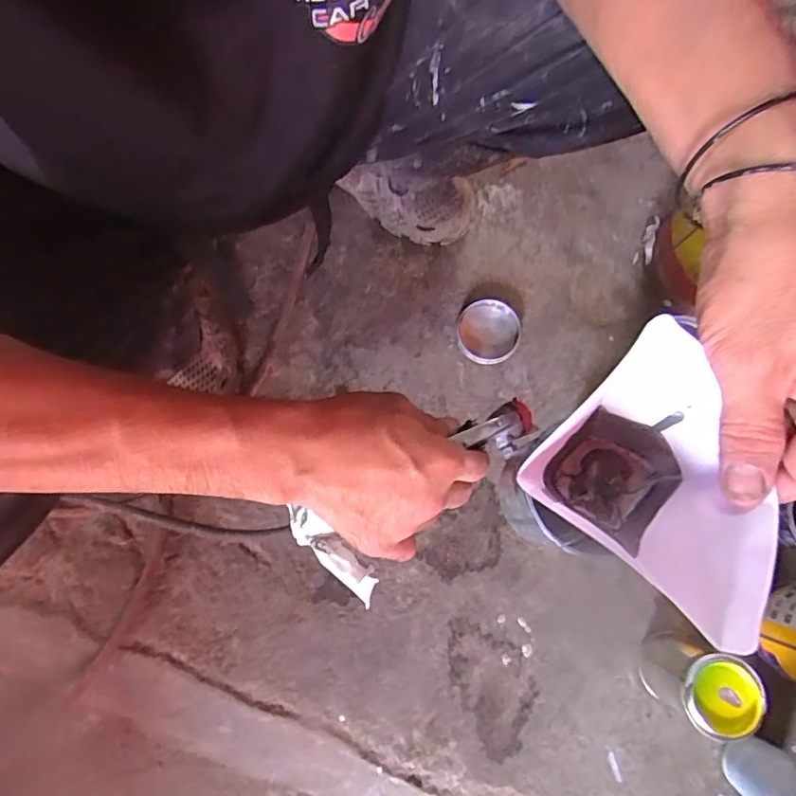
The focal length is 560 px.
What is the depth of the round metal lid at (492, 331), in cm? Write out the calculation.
Opposite edges: (489, 298), (489, 365)
Physical span ≈ 8.2 cm
Span in the image = 365 - 298 = 67 px
Depth = focal length · physical span / span in the image = 560 · 8.2 / 67 = 68.5 cm
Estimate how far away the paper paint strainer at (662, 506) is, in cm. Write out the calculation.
Opposite edges: (527, 458), (759, 647)
Physical span ≈ 14.2 cm
Span in the image = √((759 - 527)² + (647 - 458)²) = 299 px
Depth = focal length · physical span / span in the image = 560 · 14.2 / 299 = 26.6 cm
